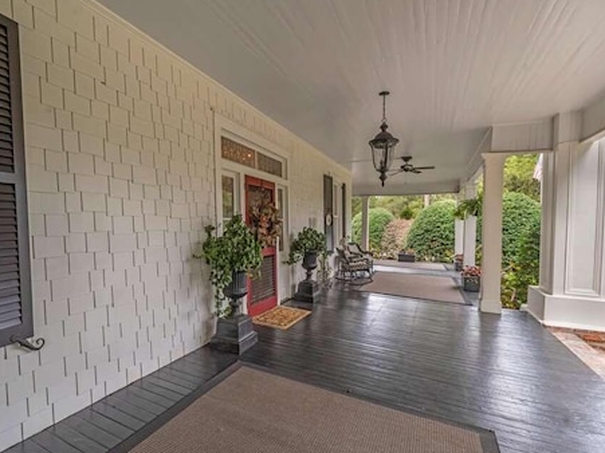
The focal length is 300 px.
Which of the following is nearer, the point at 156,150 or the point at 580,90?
the point at 156,150

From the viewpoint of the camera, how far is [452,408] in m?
2.22

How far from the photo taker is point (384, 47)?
2581 mm

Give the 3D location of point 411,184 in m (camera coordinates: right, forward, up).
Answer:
(3.74, 10.66, 1.44)

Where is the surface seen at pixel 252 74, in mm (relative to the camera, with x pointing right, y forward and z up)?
(-512, 3126, 1543)

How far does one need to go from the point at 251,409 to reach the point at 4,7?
2.93 meters

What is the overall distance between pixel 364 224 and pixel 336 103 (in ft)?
24.8

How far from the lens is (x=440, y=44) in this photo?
101 inches

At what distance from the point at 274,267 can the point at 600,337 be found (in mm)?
4230

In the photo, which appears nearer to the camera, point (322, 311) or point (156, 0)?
point (156, 0)

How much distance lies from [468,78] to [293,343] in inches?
132

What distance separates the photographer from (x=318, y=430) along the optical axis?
6.30ft

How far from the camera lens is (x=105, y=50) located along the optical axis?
2.28 meters

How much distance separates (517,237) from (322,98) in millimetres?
5930

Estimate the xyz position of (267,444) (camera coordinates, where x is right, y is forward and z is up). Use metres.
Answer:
(-0.21, 1.79, -1.31)

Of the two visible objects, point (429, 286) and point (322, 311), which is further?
point (429, 286)

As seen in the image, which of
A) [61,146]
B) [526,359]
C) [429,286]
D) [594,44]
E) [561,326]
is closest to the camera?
[61,146]

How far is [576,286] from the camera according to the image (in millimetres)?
4048

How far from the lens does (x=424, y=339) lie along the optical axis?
3531mm

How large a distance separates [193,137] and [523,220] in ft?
23.5

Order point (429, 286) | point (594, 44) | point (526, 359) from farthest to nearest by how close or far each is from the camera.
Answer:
point (429, 286)
point (526, 359)
point (594, 44)

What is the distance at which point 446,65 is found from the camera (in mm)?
2913

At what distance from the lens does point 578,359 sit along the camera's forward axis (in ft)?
9.98
